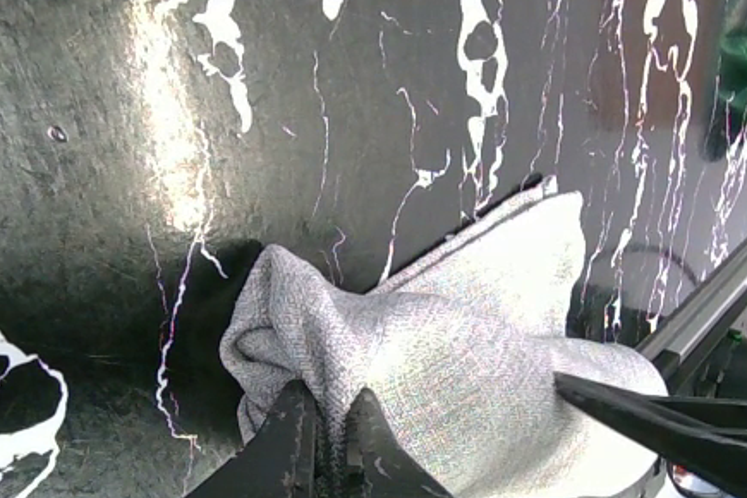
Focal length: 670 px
the light grey woven cloth napkin @ (459,346) L-R distance from jaws = 1.1 inches right
forward end effector travel left to the light grey woven cloth napkin @ (459,346) = 0.7 inches
